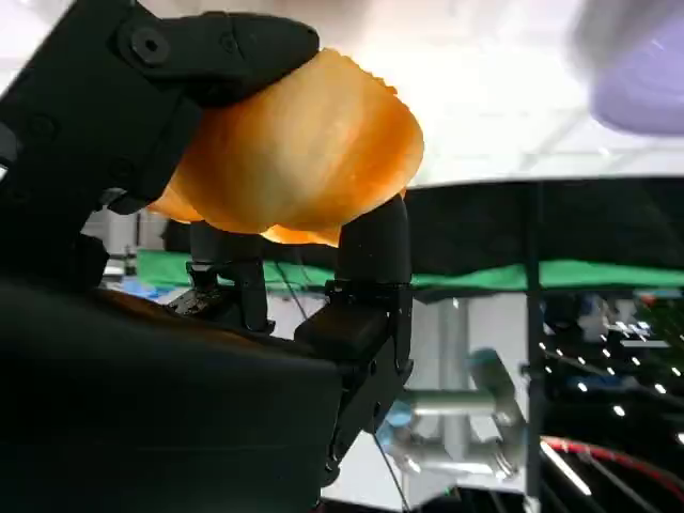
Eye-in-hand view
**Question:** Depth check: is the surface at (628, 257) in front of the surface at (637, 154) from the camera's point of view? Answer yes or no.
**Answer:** No

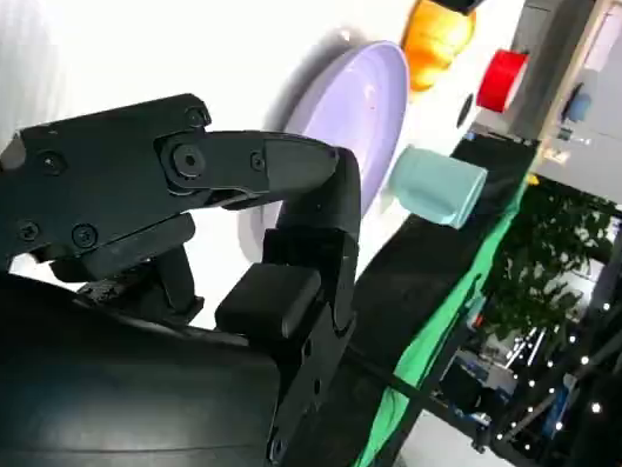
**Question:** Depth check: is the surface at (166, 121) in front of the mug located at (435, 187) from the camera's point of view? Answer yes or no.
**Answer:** Yes

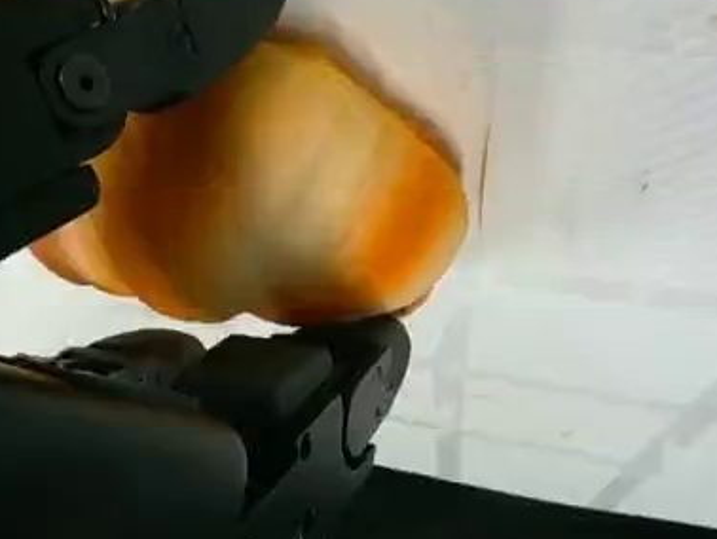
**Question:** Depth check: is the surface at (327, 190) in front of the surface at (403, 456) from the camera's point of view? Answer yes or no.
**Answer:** Yes

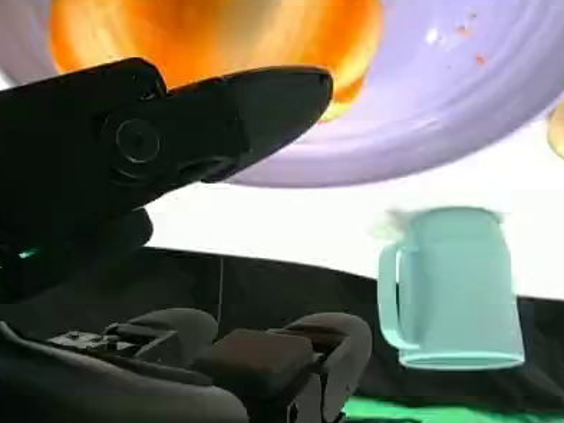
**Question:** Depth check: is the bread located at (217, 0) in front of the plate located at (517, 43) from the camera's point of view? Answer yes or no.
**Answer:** Yes

